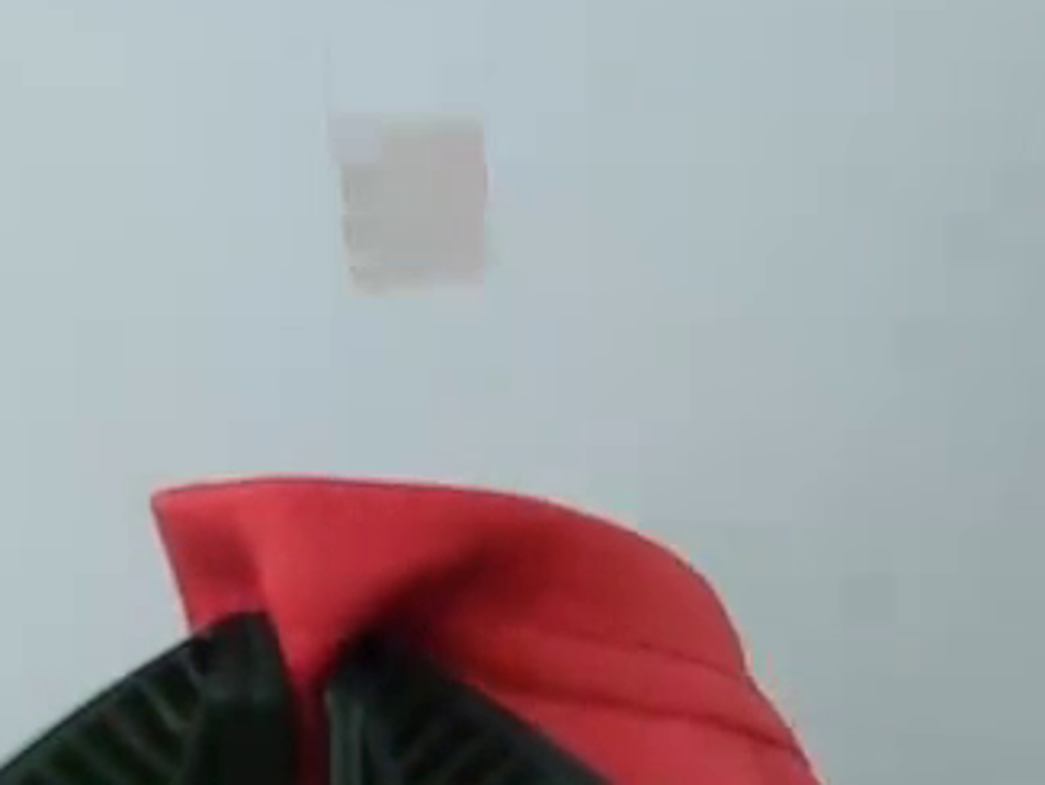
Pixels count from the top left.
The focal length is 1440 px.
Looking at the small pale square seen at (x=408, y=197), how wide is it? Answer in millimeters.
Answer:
62
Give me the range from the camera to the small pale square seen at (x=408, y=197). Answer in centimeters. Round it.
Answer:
58
